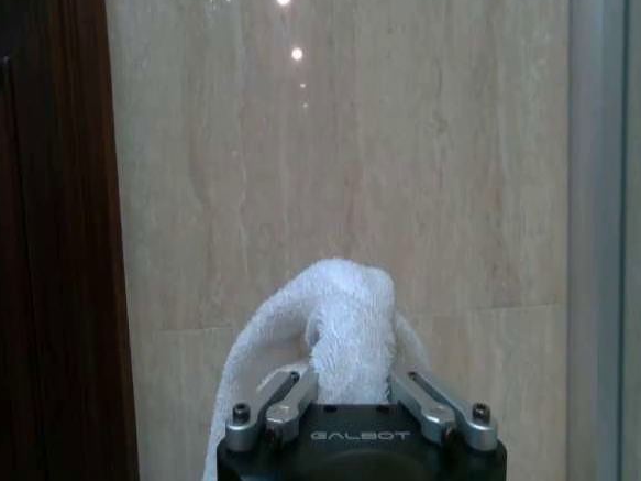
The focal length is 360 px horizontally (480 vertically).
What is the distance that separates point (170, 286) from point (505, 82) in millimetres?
417

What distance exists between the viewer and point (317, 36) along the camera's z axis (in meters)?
0.396

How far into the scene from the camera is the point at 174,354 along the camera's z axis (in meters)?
0.409

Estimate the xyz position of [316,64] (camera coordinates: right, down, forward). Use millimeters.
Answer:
(-4, -146, 397)

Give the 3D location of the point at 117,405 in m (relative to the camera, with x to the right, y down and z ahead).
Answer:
(-0.223, 0.136, 0.391)

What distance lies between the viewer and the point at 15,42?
0.494 m

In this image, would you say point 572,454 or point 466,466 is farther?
point 572,454

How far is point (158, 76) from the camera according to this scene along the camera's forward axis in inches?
15.68

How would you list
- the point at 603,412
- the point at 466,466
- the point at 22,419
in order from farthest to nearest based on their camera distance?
1. the point at 22,419
2. the point at 603,412
3. the point at 466,466

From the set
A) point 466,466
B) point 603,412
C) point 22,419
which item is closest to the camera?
point 466,466

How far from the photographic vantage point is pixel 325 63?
0.397 metres

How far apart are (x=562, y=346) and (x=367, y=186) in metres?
0.269

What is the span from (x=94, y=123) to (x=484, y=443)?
1.365 ft

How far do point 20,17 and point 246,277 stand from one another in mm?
420

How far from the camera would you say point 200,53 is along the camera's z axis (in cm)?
39.7

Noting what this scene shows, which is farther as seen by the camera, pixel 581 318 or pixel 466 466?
pixel 581 318

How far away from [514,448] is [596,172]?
251 millimetres

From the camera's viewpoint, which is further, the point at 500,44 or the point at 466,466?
the point at 500,44

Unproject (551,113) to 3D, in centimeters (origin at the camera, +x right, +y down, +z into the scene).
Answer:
(26.5, -10.8, 39.9)

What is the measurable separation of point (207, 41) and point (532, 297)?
430 millimetres

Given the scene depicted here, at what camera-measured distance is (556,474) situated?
0.410 m

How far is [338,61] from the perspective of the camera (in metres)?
0.397

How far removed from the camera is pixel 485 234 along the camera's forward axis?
15.92 inches
